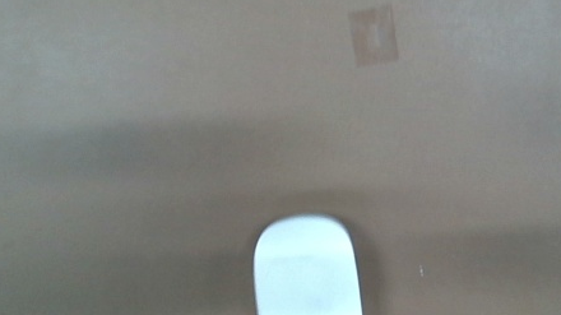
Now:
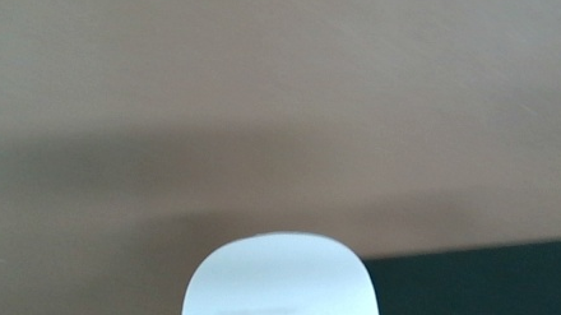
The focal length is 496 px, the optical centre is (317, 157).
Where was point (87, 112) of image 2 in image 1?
[523, 155]
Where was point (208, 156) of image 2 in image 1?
out of view
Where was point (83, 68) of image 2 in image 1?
[525, 119]
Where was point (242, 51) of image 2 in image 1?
out of view
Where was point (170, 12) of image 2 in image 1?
out of view
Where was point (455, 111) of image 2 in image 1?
out of view
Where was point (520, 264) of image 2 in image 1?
out of view
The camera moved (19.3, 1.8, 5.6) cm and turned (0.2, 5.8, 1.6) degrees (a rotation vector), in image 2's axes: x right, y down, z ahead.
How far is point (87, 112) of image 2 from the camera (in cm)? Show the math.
In image 1: (523, 155)
Lens distortion: small
With the camera's turn undone = (523, 155) rotated by (-0.2, -5.8, -1.6) degrees = (466, 152)
Parallax in x = 466 − 87 = 379 px
Pixels from centre = 466 − 317 = 149 px
Depth = (focal length × move right − pixels from centre × move ahead) / parallax = (496 × 19.3 − 149 × 5.6) / 379 = (9572.8 − 834.4) / 379 = 8738.4 / 379 = 23.1 cm
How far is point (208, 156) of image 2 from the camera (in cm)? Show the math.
In image 1: out of view, so can't triangulate
Depth ≈ 23.4 cm
